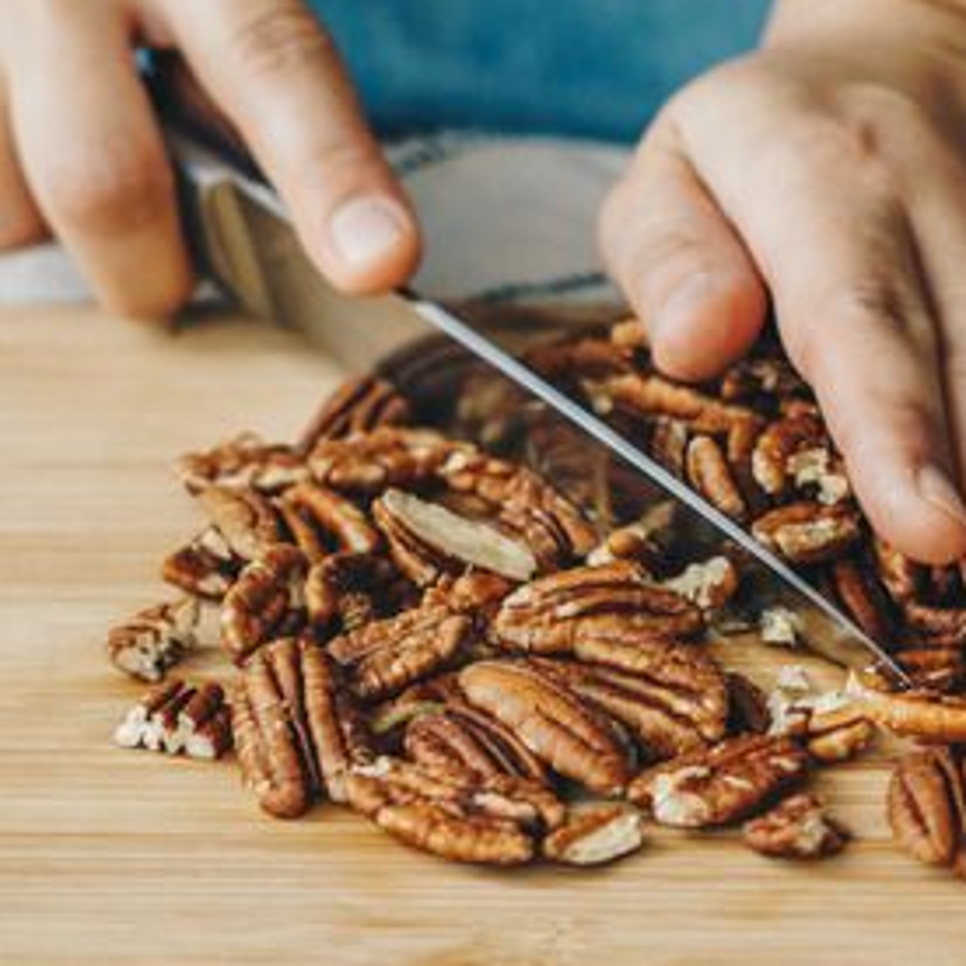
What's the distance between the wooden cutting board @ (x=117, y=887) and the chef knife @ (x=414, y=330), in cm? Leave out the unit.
14.4
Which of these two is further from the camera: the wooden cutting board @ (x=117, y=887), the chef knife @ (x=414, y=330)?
chef knife
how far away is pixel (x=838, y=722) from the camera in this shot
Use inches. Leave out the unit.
22.1
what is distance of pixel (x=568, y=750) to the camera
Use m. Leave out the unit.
0.552
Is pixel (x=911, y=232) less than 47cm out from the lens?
No
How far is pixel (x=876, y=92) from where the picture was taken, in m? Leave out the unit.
0.638
